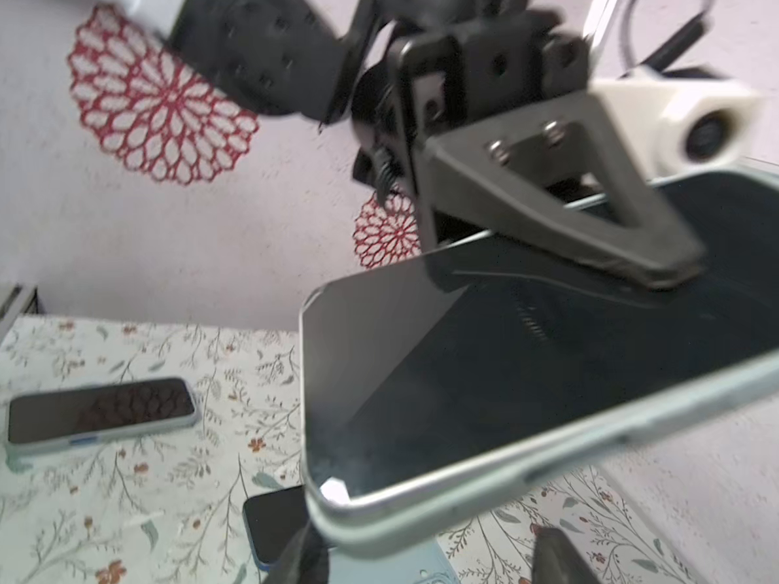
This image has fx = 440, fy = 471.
The pale grey-green phone case located at (645, 427) lands on which side, right or left, if the image is flipped side-to-side?
Answer: left
Would a rightward sideways sweep of the gripper, in the camera's view, be the direction that could clip the black phone located at (275, 525)?
Answer: no
